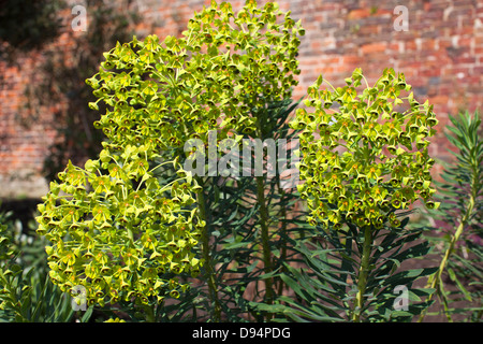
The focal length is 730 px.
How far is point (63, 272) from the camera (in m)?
0.73
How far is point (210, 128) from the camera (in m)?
0.79
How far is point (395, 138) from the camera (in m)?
0.73
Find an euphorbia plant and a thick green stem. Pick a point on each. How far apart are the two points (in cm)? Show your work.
Euphorbia plant: pixel (364, 161), depth ≈ 75.4 cm
Thick green stem: pixel (264, 221), depth ≈ 91.5 cm
Offset across the image ≈ 12.3 cm
Depth offset = 91.5 - 75.4 = 16.1 cm
Straight-line distance = sqrt(offset across the image^2 + depth offset^2) = sqrt(12.3^2 + 16.1^2) = 20.3 cm
